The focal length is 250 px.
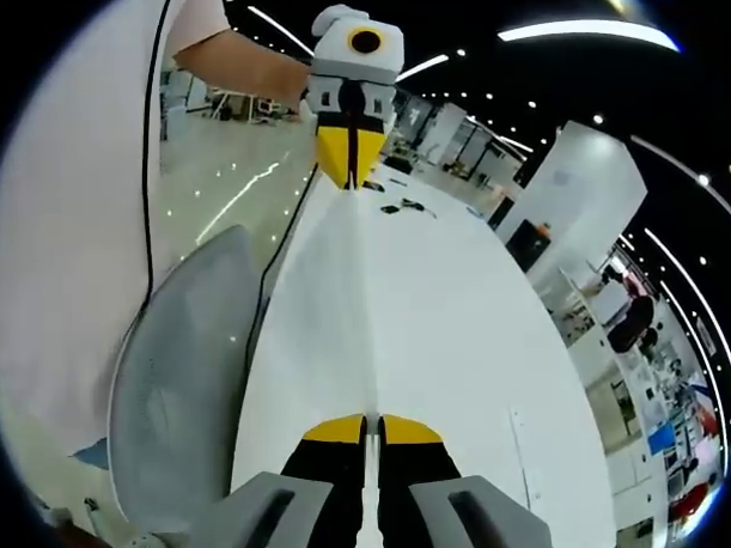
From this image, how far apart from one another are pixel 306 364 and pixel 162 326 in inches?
9.66

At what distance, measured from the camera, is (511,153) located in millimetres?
4949

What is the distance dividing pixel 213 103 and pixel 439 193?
5549 mm

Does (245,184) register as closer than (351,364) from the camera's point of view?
No

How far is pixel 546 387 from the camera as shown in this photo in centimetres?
59.3

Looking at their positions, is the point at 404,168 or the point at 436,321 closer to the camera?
the point at 436,321

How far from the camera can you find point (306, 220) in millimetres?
728

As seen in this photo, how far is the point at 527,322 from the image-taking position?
32.76 inches

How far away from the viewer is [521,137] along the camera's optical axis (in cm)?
445.5

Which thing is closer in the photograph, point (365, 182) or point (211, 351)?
point (211, 351)

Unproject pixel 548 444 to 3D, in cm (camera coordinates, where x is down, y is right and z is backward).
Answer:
(44.4, 48.9, -42.1)

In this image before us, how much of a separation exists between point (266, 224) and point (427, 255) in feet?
6.804

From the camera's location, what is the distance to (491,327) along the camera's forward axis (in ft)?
2.291

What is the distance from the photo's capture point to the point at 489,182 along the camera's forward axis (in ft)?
18.135

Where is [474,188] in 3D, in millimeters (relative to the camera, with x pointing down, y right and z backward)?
(-2242, 2767, -5814)

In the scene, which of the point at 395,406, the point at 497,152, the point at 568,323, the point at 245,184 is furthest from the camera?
the point at 497,152

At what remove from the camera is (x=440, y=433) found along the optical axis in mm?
381

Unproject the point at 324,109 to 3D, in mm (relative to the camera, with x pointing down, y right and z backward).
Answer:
(-109, -27, -140)

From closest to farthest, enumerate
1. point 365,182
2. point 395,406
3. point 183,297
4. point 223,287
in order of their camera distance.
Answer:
point 183,297 < point 223,287 < point 395,406 < point 365,182

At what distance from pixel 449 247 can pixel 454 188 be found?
5.068 meters

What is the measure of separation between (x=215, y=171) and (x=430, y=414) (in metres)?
3.685

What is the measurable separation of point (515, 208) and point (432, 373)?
3.274m

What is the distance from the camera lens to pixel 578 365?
1730 millimetres
